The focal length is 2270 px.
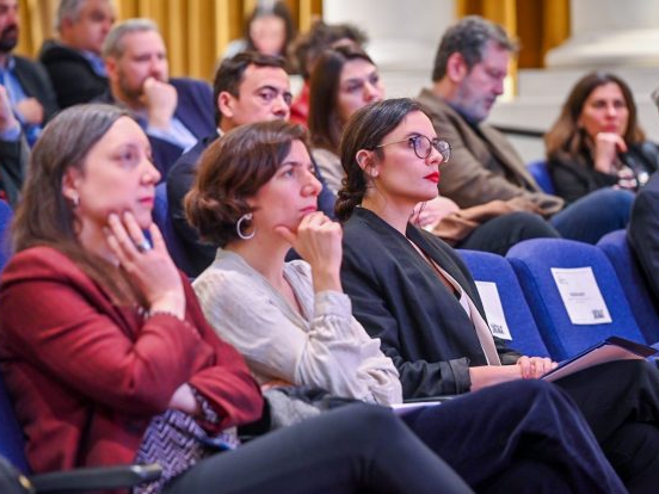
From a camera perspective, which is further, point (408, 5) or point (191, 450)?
point (408, 5)

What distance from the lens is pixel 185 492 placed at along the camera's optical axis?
337cm

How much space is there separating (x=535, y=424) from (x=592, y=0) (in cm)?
642

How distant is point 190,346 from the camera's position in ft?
11.6

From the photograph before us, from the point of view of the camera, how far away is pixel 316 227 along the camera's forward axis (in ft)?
13.7

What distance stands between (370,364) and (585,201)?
3.24m

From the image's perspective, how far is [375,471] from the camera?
11.3 feet

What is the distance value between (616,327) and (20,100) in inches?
124

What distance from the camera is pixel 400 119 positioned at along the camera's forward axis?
4.96 metres

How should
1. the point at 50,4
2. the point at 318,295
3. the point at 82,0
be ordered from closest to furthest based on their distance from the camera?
1. the point at 318,295
2. the point at 82,0
3. the point at 50,4

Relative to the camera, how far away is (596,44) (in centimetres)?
1003

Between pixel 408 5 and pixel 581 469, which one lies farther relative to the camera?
pixel 408 5

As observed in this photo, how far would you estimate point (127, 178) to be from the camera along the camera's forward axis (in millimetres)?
3678

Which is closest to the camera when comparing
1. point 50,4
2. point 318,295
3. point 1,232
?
point 318,295

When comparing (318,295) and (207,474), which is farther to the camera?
(318,295)

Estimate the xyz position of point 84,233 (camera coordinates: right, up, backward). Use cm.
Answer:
(-40, 2, -368)

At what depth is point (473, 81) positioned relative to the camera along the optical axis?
7.87 m

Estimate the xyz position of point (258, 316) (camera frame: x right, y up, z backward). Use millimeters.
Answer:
(-127, -125, -4055)

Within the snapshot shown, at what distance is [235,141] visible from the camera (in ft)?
13.9

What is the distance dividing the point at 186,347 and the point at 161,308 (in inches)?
3.6

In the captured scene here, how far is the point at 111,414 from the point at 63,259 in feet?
0.83

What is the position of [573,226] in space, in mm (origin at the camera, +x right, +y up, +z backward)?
(790, 68, -7351)

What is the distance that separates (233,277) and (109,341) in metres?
0.76
